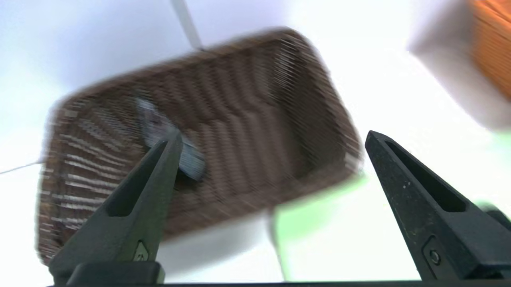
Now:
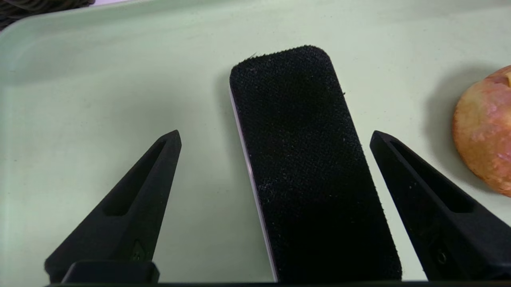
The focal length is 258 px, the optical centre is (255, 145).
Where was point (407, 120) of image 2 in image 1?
out of view
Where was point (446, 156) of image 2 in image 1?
out of view
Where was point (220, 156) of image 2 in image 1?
hidden
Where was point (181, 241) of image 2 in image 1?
out of view
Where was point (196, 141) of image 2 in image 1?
[410, 258]
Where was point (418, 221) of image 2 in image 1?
on the gripper
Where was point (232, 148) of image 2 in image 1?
hidden
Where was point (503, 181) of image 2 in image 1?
out of view
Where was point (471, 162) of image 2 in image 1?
out of view
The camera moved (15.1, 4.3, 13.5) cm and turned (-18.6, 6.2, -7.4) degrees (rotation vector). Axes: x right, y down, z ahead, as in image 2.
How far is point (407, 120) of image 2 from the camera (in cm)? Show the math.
Match in image 1: out of view, so can't triangulate
Estimated depth ≈ 15.8 cm
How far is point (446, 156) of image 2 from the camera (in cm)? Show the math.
Match in image 1: out of view, so can't triangulate
Estimated depth ≈ 15.2 cm
